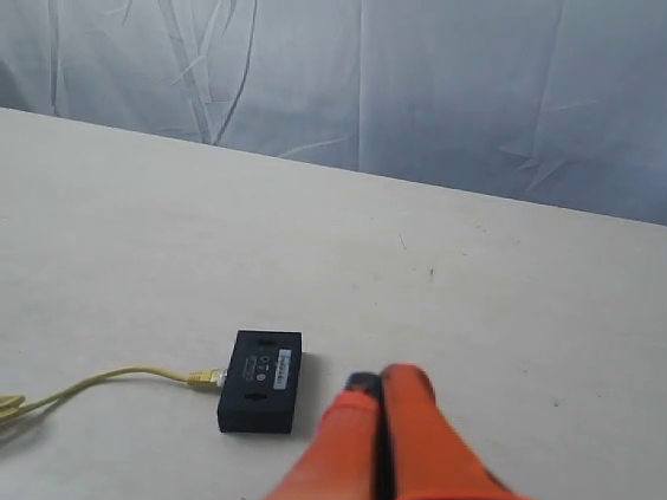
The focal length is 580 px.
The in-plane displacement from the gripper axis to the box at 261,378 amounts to 8.7cm to the left and 17.1cm down.
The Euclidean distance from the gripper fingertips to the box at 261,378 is 34.6cm.
